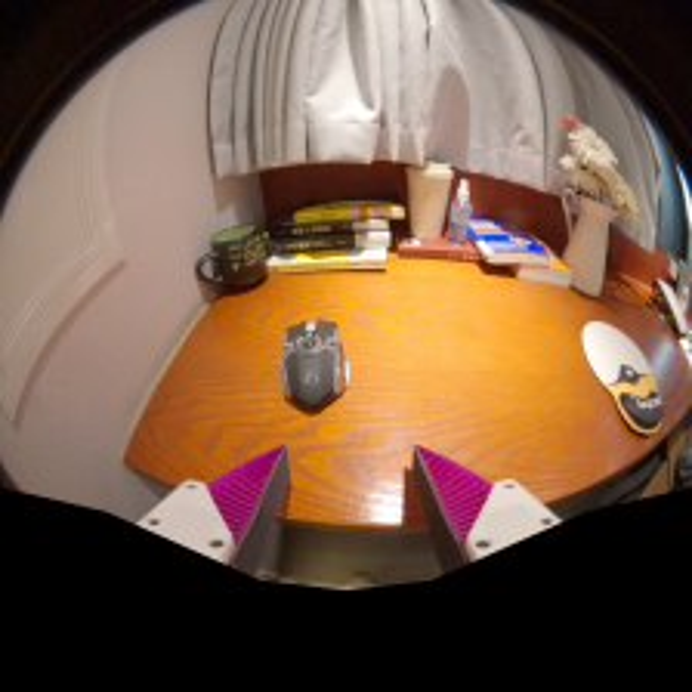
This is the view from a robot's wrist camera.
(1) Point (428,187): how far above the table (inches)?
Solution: ~5.4in
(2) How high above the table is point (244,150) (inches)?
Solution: ~9.5in
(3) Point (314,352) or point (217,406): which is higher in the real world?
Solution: Point (314,352)
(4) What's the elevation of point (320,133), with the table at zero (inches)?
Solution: ~9.6in
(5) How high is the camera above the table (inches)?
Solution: ~8.8in
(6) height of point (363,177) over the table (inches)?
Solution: ~5.4in
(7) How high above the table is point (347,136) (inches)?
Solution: ~9.2in
